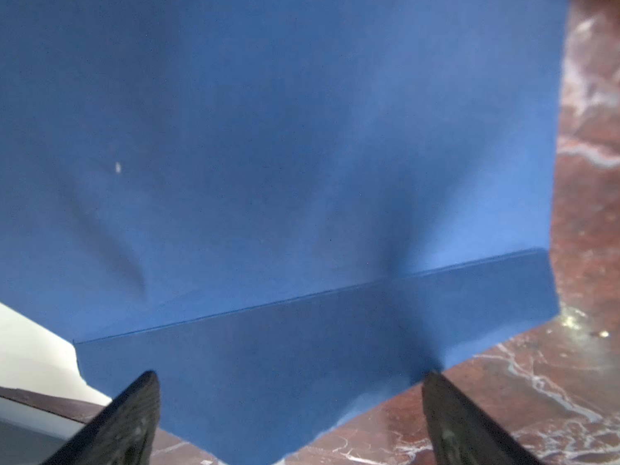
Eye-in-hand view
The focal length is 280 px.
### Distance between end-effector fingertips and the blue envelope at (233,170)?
0.07 meters, roughly.

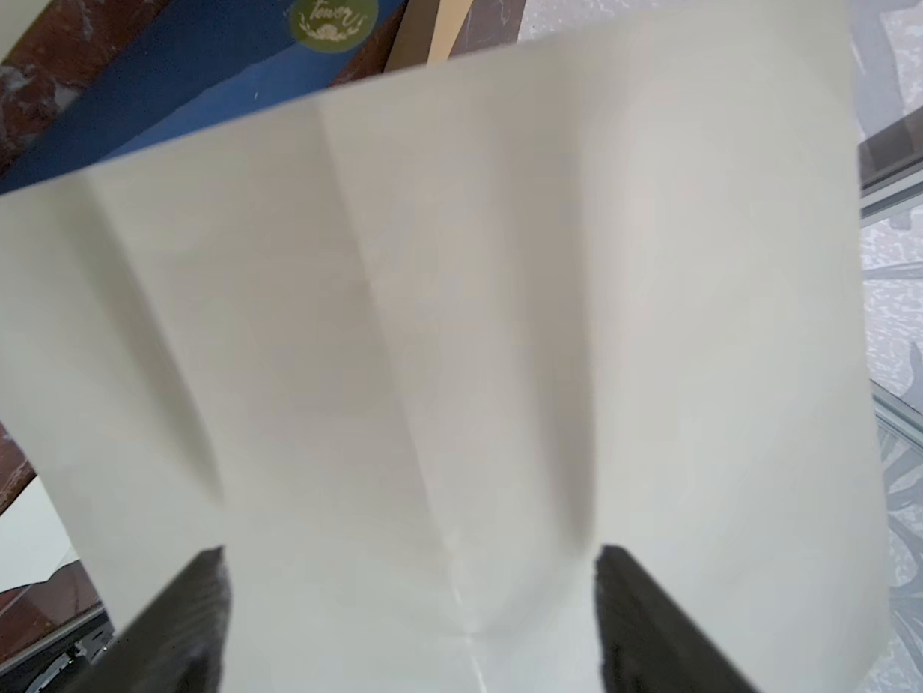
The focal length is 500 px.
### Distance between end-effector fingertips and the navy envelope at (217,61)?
0.16 meters, roughly.

